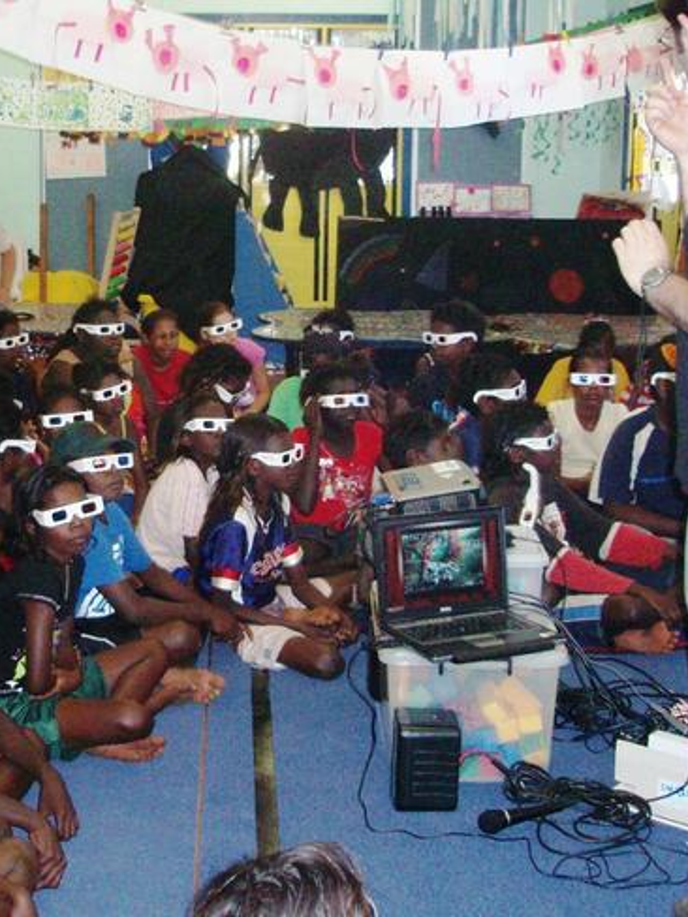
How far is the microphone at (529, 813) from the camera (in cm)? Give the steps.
Edges: (477, 823), (569, 807)
Actual size parallel to the image plane: about 25.5 cm
Size in pixels = sqrt((569 - 477)^2 + (823 - 807)^2) = 93 px
Focal length: about 1460 px
Depth = focal length * actual size / size in pixels = 1460 * 25.5 / 93 = 400.3 cm
